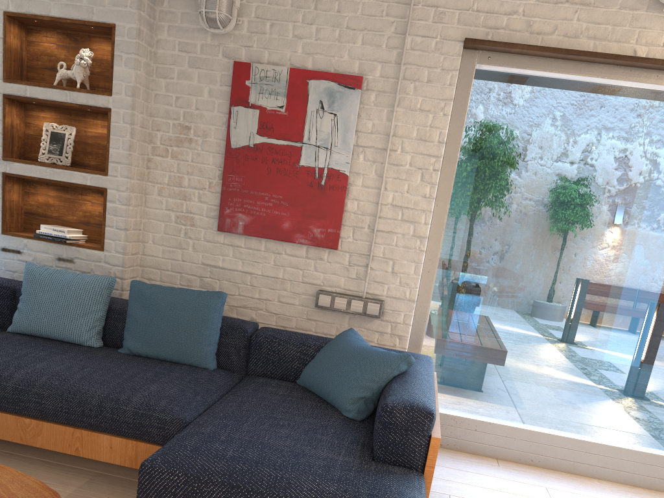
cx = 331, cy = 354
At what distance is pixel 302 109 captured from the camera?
3.19m

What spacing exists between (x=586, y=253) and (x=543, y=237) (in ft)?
0.85

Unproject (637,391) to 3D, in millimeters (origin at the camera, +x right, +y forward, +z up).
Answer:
(1809, 3353, -219)

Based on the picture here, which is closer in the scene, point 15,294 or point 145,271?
point 15,294

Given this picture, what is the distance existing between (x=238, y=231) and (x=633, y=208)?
2.26m

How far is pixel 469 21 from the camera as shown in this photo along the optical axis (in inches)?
118

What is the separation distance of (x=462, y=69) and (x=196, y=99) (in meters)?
1.53

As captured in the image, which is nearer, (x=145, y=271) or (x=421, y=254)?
(x=421, y=254)

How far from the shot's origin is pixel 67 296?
305cm

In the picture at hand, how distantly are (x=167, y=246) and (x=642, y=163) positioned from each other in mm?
2786

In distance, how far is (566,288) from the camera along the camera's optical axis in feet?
10.8

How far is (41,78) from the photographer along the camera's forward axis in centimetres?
343

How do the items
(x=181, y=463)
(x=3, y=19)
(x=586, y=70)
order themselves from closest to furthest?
(x=181, y=463) < (x=586, y=70) < (x=3, y=19)

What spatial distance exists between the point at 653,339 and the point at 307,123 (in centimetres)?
235

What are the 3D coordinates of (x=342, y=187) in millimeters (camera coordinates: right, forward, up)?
(61, 3248, 958)

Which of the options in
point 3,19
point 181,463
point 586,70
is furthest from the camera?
point 3,19

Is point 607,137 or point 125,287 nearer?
point 607,137

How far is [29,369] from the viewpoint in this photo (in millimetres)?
2588

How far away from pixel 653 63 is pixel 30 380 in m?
3.39

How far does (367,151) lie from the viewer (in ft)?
10.5

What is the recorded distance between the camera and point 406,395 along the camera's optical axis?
231cm

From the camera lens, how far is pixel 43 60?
11.2ft

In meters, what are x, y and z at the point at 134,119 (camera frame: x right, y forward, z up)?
(-1.13, 3.23, 1.34)
